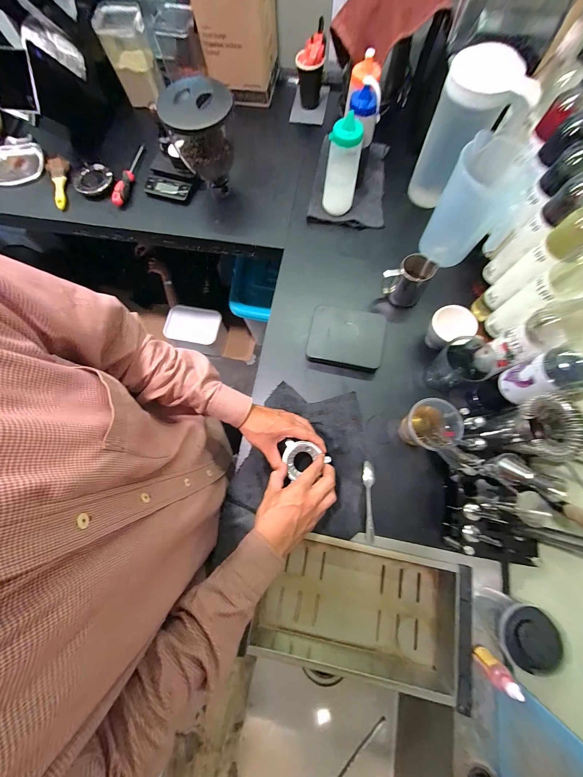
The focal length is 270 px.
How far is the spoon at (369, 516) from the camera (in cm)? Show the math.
Opposite edges: (368, 460), (368, 543)
Real size across the view ≈ 15.7 cm
Size in the image = 543 − 460 = 83 px
Distance from the camera = focal length × real size / size in the image = 270 × 15.7 / 83 = 51.1 cm
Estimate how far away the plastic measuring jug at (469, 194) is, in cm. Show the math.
Opposite edges: (523, 144), (424, 257)
Real size across the view ≈ 32.8 cm
Size in the image = √((523 − 424)² + (257 − 144)²) = 150 px
Distance from the camera = focal length × real size / size in the image = 270 × 32.8 / 150 = 59.0 cm
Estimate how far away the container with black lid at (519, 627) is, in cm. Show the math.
Opposite edges: (492, 589), (549, 676)
Real size across the view ≈ 15.6 cm
Size in the image = √((549 − 492)² + (676 − 589)²) = 104 px
Distance from the camera = focal length × real size / size in the image = 270 × 15.6 / 104 = 40.5 cm
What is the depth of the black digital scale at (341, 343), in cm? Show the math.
Opposite edges: (309, 331), (383, 346)
Real size across the view ≈ 16.6 cm
Size in the image = √((383 − 309)² + (346 − 331)²) = 76 px
Distance from the camera = focal length × real size / size in the image = 270 × 16.6 / 76 = 59.0 cm
